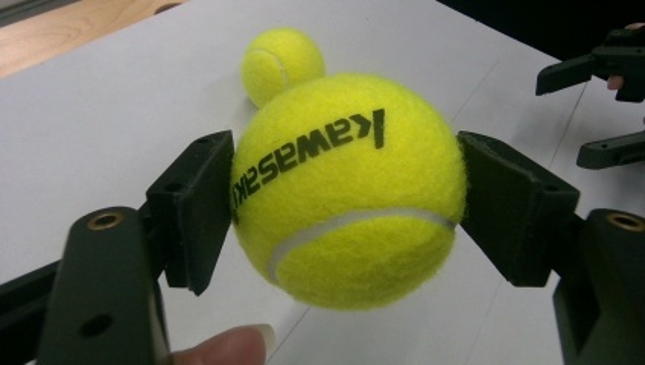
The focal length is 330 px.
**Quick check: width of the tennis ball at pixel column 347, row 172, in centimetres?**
6.6

